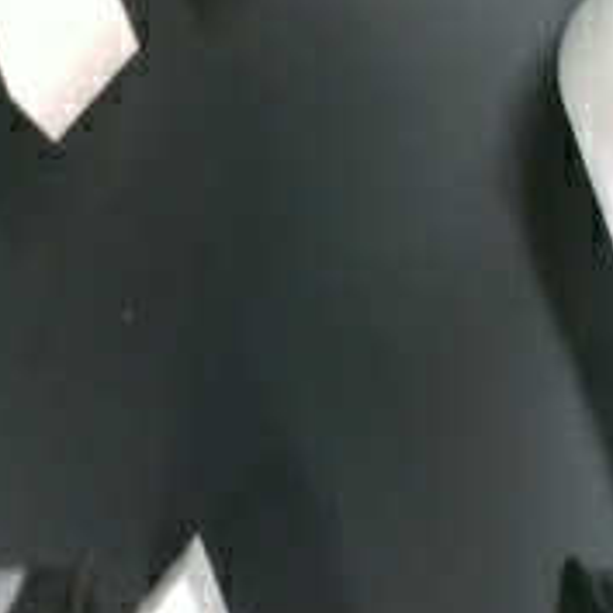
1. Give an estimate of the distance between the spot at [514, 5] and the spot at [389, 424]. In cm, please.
That's roughly 8.7cm.
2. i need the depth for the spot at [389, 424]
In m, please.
The depth is 0.174m.
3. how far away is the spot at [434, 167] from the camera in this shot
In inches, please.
I'd estimate 7.0in.
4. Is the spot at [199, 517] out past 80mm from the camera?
yes
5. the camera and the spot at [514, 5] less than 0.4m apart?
yes
